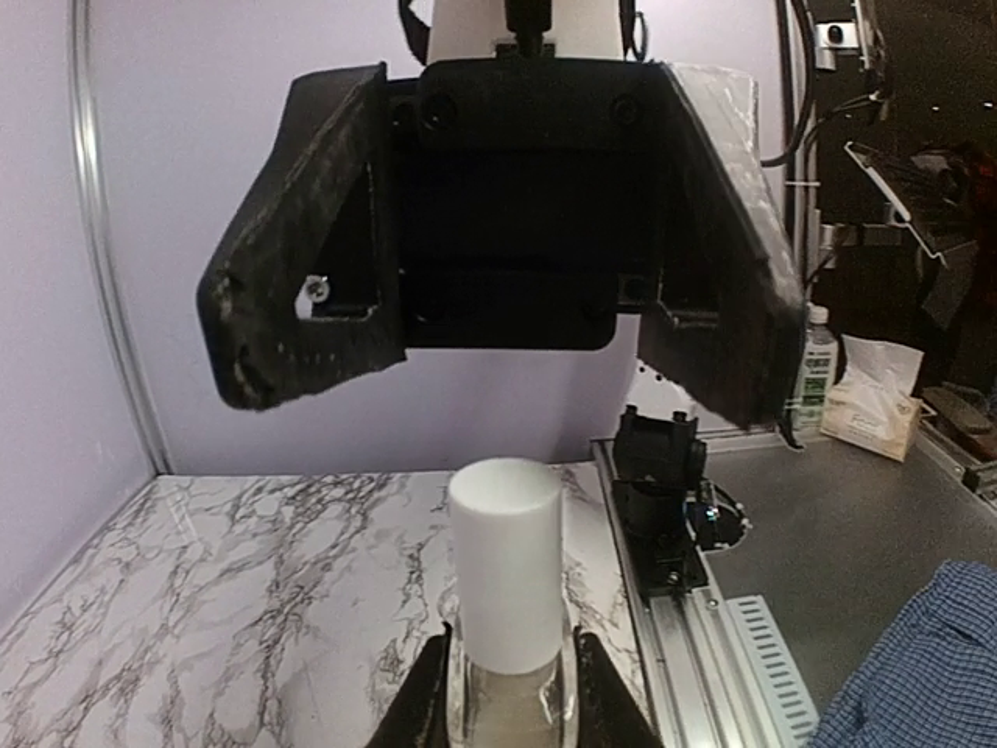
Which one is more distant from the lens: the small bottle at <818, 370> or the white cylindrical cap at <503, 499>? small bottle
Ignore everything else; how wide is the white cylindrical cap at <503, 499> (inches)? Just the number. 0.6
